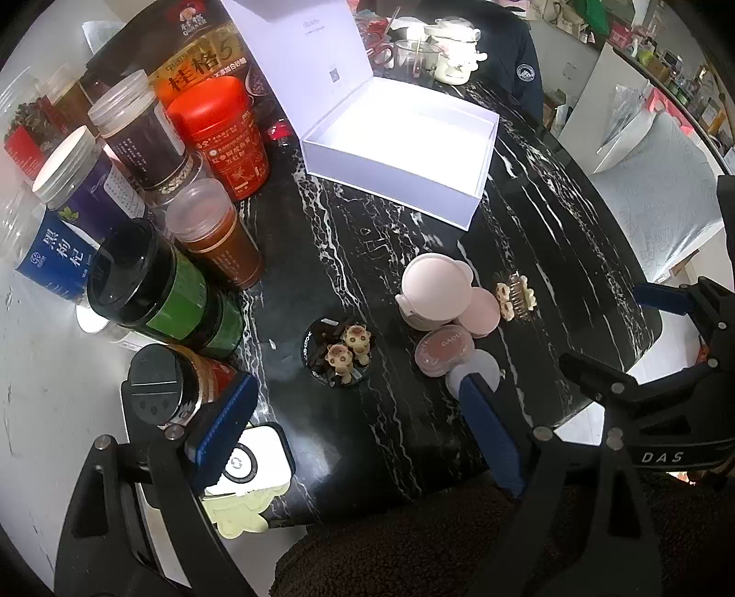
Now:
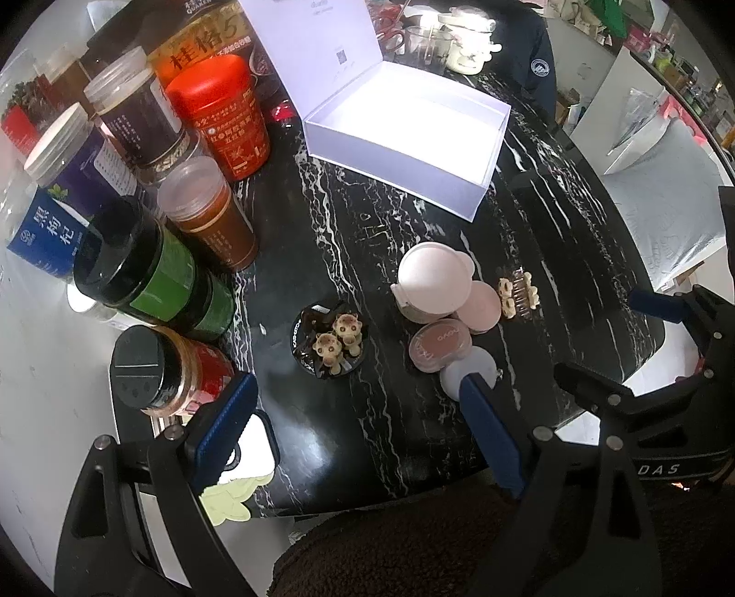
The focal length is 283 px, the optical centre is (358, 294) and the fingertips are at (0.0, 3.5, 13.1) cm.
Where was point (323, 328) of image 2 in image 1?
[333, 340]
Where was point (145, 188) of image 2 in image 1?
[152, 210]
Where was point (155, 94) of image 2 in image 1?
[159, 117]
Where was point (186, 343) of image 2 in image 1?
[202, 360]
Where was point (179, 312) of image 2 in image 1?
[192, 331]
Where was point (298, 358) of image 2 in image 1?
[310, 370]
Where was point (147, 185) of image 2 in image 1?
[152, 207]
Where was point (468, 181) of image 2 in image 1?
[461, 192]
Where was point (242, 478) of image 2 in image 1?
[259, 489]
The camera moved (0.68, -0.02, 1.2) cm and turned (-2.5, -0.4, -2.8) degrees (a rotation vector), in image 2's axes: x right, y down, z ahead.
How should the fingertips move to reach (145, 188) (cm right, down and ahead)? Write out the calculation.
Match in image 1: (152, 210)
Lens distortion: too large to triangulate
Depth by eye ≈ 18.6 cm
Right of the camera ≈ -19.0 cm
Down from the camera ≈ -9.4 cm
Offset = (right, down, depth) - fingertips = (-19.0, -9.4, 18.6) - (0.0, 3.5, 13.1) = (-19.0, -12.9, 5.5) cm
Between the fingers? no
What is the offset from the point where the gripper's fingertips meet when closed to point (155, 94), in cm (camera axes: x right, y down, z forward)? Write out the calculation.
Match in image 1: (159, 117)
Lens distortion: too large to triangulate
Depth by eye ≈ 13.9 cm
Right of the camera ≈ -16.5 cm
Down from the camera ≈ -16.2 cm
Offset = (right, down, depth) - fingertips = (-16.5, -16.2, 13.9) - (0.0, 3.5, 13.1) = (-16.5, -19.7, 0.8) cm
Between the fingers? no
